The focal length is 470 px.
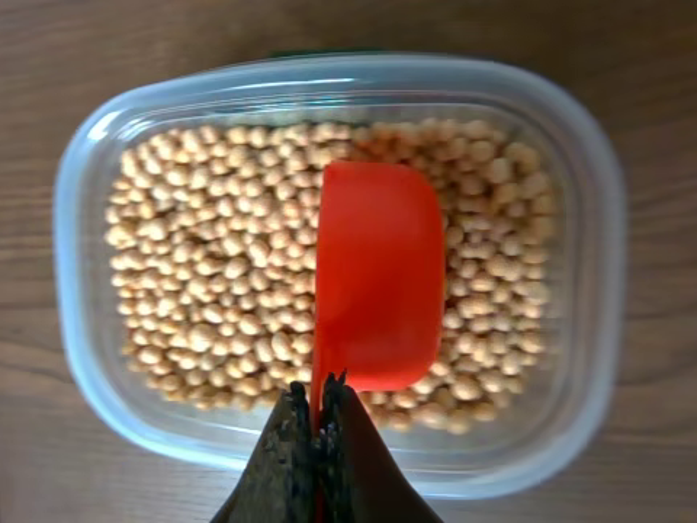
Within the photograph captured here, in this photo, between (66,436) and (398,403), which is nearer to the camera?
(398,403)

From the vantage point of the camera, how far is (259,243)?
0.15 m

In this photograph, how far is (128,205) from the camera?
0.488 feet

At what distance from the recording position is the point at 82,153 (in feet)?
0.45

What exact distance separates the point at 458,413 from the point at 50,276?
0.679 ft

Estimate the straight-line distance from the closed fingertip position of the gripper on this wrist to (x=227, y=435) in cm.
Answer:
6.2

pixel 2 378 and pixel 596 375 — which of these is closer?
pixel 596 375

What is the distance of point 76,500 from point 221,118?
0.766ft

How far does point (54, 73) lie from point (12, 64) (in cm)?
2.6

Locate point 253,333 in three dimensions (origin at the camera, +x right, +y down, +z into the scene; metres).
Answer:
(-0.031, 0.024, 0.153)

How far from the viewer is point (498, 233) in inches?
5.62

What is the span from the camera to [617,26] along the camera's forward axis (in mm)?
175

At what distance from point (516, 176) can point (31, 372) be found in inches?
10.03

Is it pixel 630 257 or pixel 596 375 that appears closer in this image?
pixel 596 375

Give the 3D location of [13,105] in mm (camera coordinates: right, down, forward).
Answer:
(-167, -78, 218)

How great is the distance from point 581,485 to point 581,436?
0.10 meters

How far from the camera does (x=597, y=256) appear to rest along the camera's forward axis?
12.4cm

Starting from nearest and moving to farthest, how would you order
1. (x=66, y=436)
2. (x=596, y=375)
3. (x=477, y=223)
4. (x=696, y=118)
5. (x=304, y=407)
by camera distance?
(x=304, y=407)
(x=596, y=375)
(x=477, y=223)
(x=696, y=118)
(x=66, y=436)

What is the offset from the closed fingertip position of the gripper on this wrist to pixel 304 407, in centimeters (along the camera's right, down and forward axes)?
(0.1, -0.7, -0.6)

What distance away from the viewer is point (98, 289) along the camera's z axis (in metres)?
0.15

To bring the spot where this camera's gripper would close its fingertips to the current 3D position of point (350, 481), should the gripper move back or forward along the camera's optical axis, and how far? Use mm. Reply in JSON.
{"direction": "back", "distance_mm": 35}

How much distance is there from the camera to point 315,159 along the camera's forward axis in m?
0.14

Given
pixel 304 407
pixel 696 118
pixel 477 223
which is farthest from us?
pixel 696 118

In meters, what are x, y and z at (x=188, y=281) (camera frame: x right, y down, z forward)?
(-0.054, 0.007, 0.154)

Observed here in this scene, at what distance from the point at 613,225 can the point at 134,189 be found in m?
0.14

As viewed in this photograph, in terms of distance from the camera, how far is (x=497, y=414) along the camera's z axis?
0.470ft

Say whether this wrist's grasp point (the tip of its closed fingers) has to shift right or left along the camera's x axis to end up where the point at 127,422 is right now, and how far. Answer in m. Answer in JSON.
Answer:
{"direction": "left", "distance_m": 0.063}
